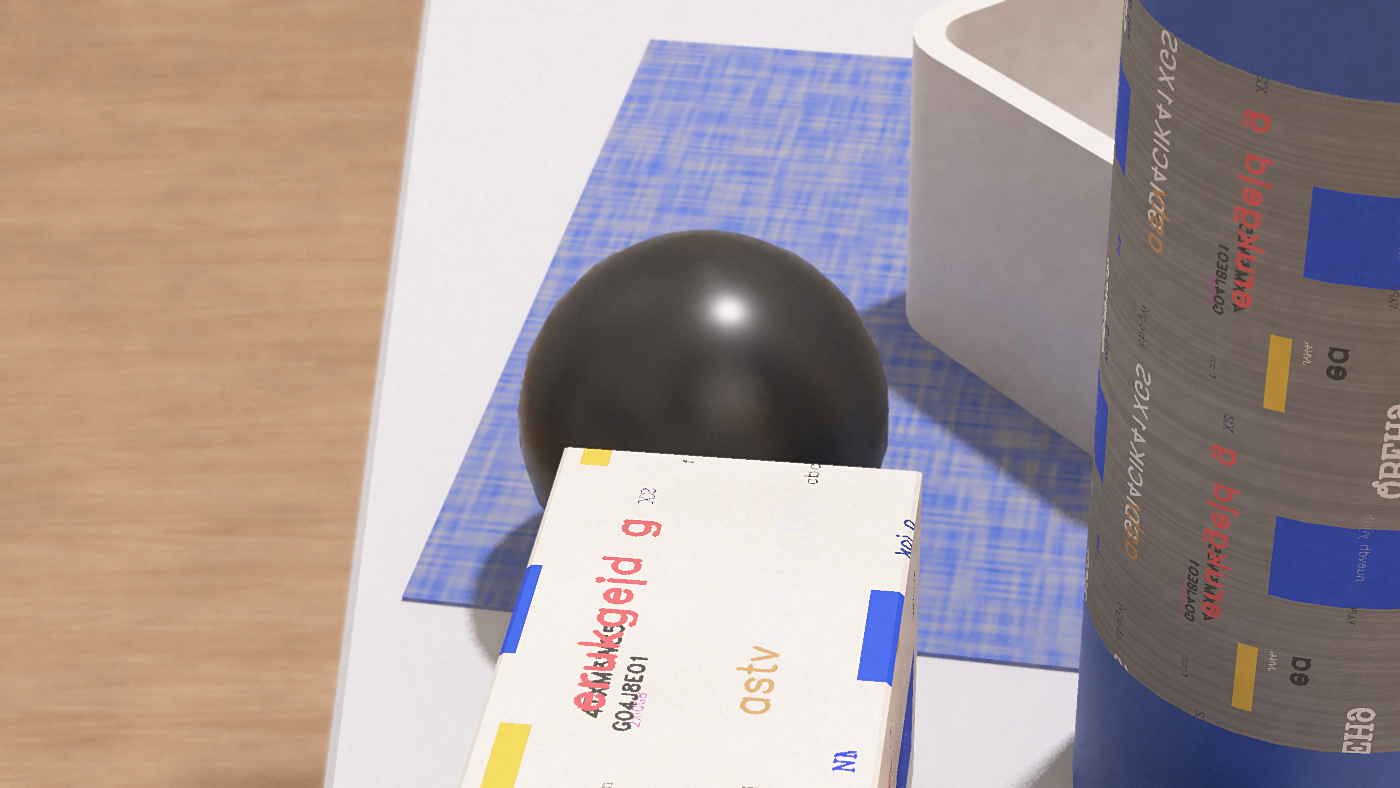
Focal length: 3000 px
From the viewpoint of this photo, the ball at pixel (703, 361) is 0.508 metres away.
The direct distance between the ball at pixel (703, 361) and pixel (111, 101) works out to 1.655 metres.
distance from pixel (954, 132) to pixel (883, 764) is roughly 0.195 metres
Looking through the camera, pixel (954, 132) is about 0.588 metres away.
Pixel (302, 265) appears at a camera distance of 1.911 metres.
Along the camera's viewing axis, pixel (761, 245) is 0.530 metres out.
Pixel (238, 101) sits 2.096 metres from the camera.
